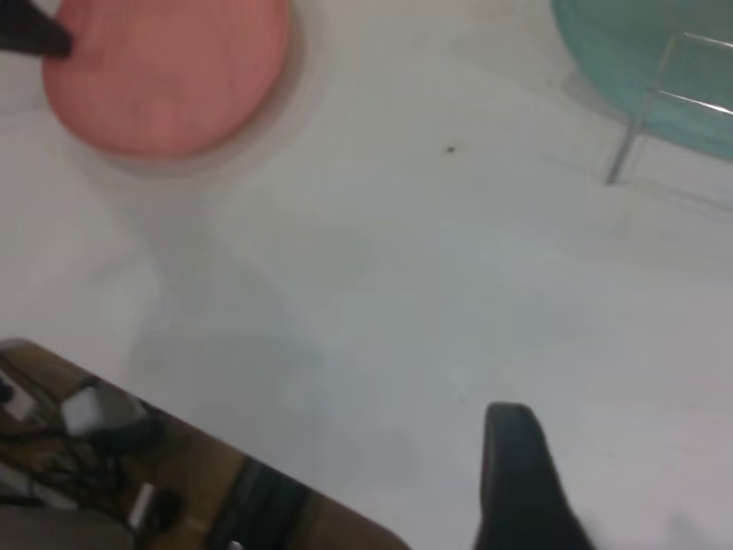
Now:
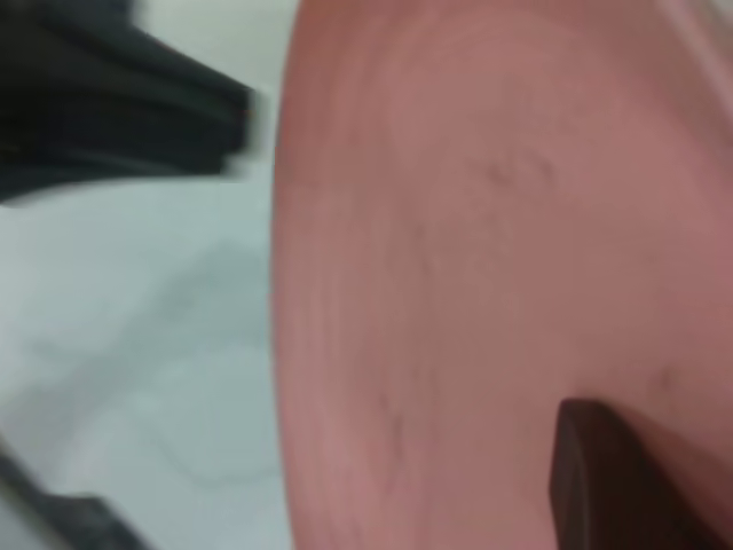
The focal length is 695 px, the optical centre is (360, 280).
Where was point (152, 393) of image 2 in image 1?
[63, 248]
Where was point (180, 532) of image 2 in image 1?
[107, 356]
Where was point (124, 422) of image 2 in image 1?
[34, 275]
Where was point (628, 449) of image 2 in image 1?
on the gripper
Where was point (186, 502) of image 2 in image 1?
[110, 332]
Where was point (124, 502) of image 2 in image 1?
[44, 340]
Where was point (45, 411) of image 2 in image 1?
out of view
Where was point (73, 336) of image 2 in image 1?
out of view
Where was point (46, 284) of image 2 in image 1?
out of view
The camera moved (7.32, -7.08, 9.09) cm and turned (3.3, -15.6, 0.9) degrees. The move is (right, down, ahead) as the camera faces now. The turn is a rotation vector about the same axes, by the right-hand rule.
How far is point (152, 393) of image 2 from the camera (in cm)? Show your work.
In image 1: (63, 248)
Lens distortion: small
With the camera's turn undone = (63, 248) rotated by (-3.3, 15.6, -0.9) degrees = (268, 292)
Shift in x = 268 - 152 = 116 px
Pixels from centre = 268 - 360 = -92 px
Depth = (focal length * move right - pixels from centre * move ahead) / shift = (695 * 7.32 - (-92) * 9.09) / 116 = (5087.4 - (-836.28)) / 116 = 5923.68 / 116 = 51.1 cm
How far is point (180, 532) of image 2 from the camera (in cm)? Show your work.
In image 1: (107, 356)
Lens distortion: small
With the camera's turn undone = (107, 356) rotated by (-3.3, 15.6, -0.9) degrees = (307, 394)
Shift in y = 394 - 532 = -138 px
Pixels from centre = 394 - 280 = 114 px
Depth = (focal length * move down - pixels from centre * move ahead) / shift = (695 * (-7.08) - 114 * 9.09) / (-138) = (-4920.6 - 1036.26) / (-138) = -5956.86 / (-138) = 43.2 cm
